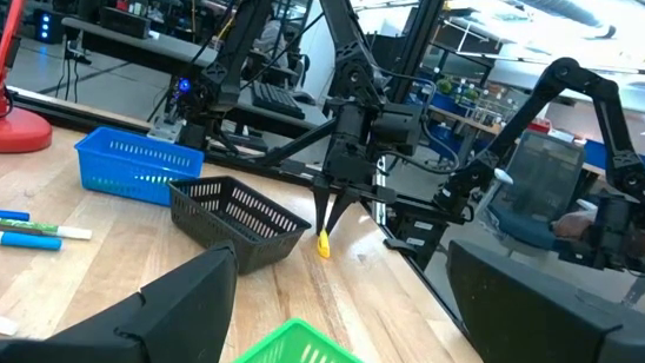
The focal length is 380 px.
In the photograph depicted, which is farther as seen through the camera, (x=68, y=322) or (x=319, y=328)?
(x=319, y=328)

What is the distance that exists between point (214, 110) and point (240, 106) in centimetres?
37.6

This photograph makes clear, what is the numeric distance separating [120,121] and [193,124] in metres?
0.15

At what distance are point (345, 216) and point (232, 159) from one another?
0.791 feet

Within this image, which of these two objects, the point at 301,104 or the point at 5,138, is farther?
the point at 301,104

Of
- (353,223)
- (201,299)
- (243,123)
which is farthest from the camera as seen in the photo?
(243,123)

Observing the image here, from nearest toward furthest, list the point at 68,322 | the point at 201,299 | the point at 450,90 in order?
the point at 201,299
the point at 68,322
the point at 450,90

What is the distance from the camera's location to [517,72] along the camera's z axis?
418.9 cm

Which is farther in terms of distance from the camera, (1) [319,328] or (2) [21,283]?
(1) [319,328]

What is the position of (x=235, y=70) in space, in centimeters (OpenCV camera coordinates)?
(-15.5, -19.8, 67.3)

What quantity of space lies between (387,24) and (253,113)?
334.2cm

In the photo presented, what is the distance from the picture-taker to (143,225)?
44.3cm

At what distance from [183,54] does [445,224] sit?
811mm

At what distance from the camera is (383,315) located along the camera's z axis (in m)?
0.44

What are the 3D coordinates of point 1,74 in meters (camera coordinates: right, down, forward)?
(-0.452, -0.150, 0.512)

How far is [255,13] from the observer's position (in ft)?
2.08

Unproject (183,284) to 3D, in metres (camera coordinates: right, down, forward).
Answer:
(-0.029, 0.021, 0.076)

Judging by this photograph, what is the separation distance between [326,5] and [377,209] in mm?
374

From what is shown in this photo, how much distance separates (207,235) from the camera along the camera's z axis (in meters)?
0.43

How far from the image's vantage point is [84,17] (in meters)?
1.00

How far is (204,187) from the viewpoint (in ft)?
1.64

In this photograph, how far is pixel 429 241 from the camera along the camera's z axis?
889mm

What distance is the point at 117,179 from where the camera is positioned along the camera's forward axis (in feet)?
1.56
